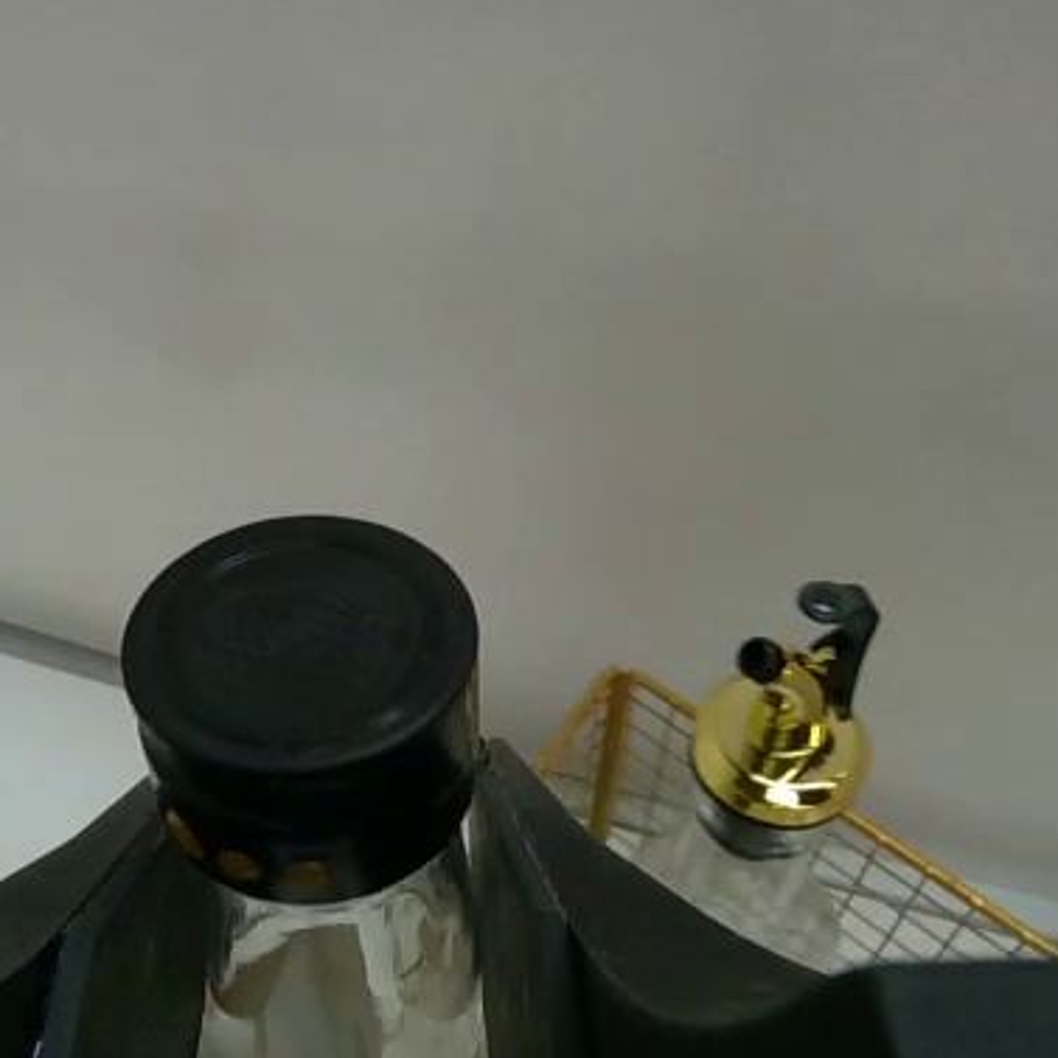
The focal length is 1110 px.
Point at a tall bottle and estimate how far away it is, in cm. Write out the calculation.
Position in the image: (778, 733)
Opposite edges: (691, 756), (860, 782)
Size in the image = √((860 - 691)² + (782 - 756)²) = 171 px
Physical size ≈ 3.3 cm
Depth = focal length · physical size / size in the image = 1110 · 3.3 / 171 = 21.4 cm
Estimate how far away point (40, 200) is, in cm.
44.7
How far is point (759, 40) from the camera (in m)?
0.316
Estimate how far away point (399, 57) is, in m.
0.355
